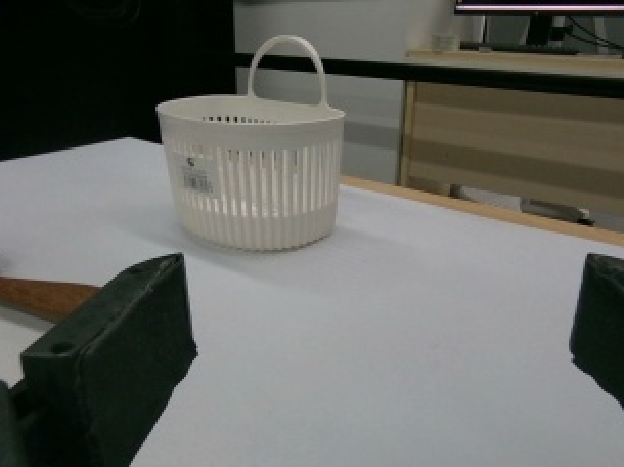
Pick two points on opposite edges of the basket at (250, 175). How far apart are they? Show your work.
Actual size ≈ 13.9 cm
Edges: (168, 165), (343, 130)
Size in the image = sqrt((343 - 168)^2 + (165 - 130)^2) = 178 px
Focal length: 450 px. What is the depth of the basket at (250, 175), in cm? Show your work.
Distance from the camera = focal length * actual size / size in the image = 450 * 13.9 / 178 = 35.1 cm
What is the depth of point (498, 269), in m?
0.339
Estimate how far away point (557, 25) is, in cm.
167.3
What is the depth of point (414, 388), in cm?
22.1
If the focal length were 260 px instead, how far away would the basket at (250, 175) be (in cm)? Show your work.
Distance from the camera = focal length * actual size / size in the image = 260 * 13.9 / 178 = 20.3 cm
